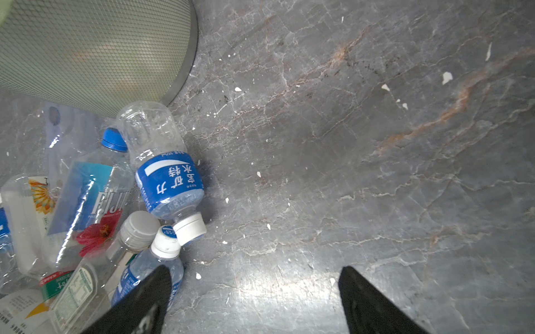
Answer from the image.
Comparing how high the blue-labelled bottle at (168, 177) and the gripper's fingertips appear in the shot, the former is higher.
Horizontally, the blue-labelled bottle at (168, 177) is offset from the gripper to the left.
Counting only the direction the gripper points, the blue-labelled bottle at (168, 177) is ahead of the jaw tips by 106 mm.
